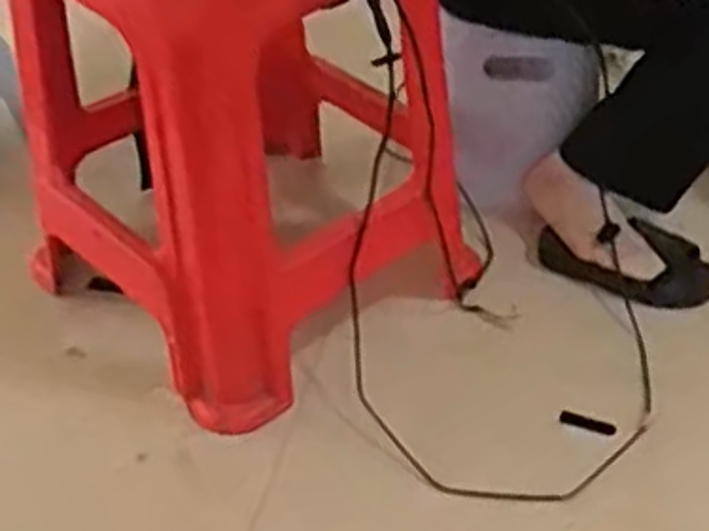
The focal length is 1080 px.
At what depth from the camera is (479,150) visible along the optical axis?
4.456ft

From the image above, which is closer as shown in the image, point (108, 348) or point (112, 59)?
point (108, 348)

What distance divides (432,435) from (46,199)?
454 millimetres

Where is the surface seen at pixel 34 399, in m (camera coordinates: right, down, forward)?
(-0.329, 0.141, 1.150)

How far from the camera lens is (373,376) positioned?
1125mm

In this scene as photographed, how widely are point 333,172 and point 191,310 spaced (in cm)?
42.2

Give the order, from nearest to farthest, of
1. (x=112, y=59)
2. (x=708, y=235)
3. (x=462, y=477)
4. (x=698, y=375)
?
(x=462, y=477)
(x=698, y=375)
(x=708, y=235)
(x=112, y=59)

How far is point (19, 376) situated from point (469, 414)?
0.48 metres

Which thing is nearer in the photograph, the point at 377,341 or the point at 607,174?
the point at 377,341

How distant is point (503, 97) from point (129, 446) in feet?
1.99

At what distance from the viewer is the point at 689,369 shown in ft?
3.81

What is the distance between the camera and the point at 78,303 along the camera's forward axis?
4.084 ft

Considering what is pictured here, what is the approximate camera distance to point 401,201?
116.0 cm

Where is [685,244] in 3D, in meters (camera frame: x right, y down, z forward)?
(0.395, -0.025, 1.273)

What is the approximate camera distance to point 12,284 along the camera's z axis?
1258 mm

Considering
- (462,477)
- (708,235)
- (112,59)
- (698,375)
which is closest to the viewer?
(462,477)

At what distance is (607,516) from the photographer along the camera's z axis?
102.2 centimetres

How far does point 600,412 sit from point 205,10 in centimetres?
55.4

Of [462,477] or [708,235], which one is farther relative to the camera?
[708,235]

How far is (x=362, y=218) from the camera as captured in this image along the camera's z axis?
3.688 ft

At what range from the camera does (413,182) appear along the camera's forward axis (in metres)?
1.17

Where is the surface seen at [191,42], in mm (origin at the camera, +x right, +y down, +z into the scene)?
(-143, -197, 1010)

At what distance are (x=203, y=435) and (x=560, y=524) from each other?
1.211 feet
